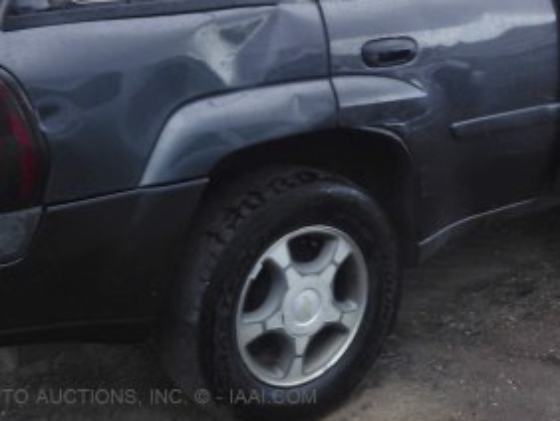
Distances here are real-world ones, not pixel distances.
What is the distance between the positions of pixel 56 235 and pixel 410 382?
1.42 meters

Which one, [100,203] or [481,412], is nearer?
[100,203]

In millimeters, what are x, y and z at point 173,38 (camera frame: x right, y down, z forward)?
(-284, -462, 2714)

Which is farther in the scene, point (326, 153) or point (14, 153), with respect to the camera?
point (326, 153)

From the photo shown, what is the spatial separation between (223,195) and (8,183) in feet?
2.06

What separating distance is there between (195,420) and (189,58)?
1.25 meters

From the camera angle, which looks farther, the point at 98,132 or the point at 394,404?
the point at 394,404

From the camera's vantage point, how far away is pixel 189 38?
274cm

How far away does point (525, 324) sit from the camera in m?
3.85

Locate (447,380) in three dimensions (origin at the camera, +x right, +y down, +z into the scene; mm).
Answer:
(577, 581, 3469)

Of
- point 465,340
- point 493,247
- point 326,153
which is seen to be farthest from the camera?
point 493,247

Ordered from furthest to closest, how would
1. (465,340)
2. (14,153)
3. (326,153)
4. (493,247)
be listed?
(493,247) > (465,340) > (326,153) > (14,153)

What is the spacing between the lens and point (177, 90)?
2723mm

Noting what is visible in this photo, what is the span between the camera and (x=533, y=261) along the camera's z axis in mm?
4452

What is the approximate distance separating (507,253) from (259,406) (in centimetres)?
189

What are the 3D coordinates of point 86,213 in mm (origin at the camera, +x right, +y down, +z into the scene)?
(-496, 6, 2645)

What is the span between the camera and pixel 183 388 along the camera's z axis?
3007mm

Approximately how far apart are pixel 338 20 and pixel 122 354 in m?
1.55

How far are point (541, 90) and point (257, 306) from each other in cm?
130

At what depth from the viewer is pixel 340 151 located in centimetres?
321

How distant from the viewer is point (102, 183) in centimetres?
265

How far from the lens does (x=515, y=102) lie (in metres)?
3.45

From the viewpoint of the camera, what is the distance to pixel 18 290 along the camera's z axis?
265cm
